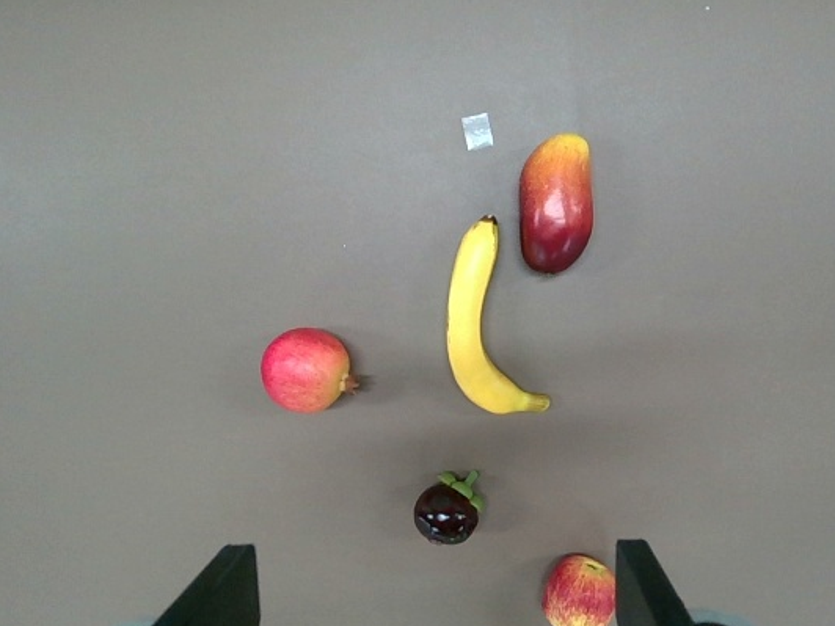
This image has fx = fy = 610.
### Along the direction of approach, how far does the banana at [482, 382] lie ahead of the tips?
39 centimetres.

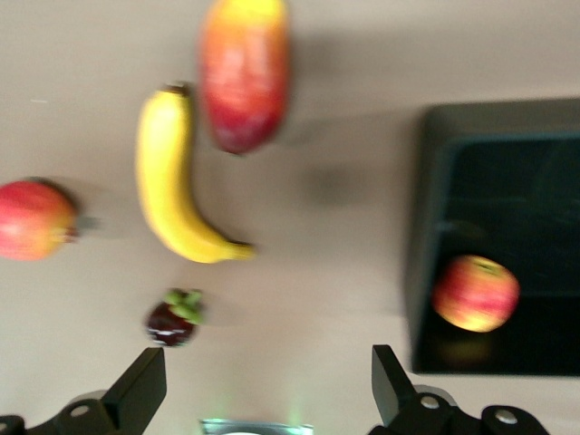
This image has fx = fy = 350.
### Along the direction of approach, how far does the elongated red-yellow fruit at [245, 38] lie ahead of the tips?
9 centimetres.

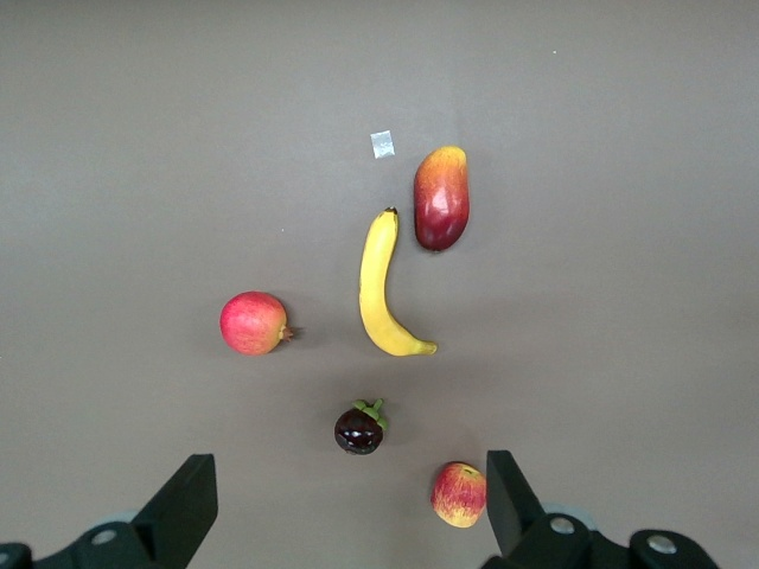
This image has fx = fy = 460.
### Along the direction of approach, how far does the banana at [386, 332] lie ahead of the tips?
40 centimetres.

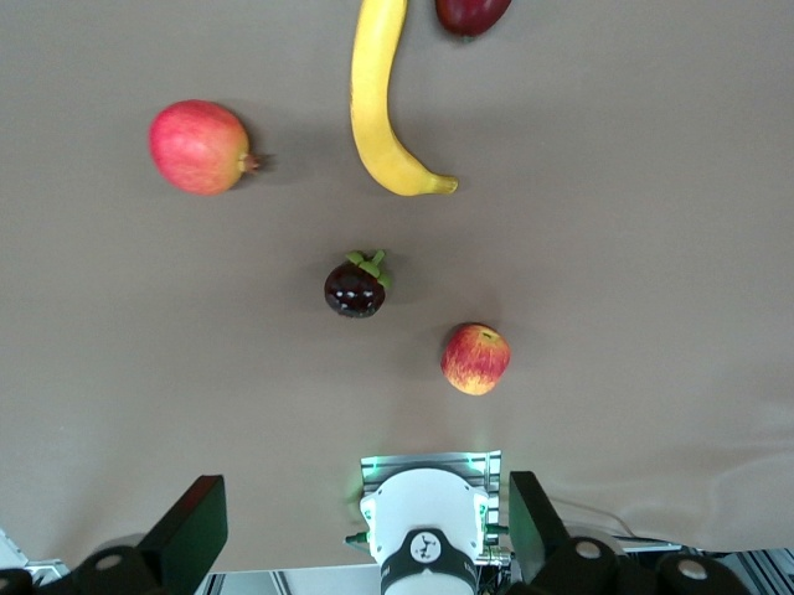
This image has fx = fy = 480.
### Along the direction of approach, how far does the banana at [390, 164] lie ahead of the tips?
27 centimetres.

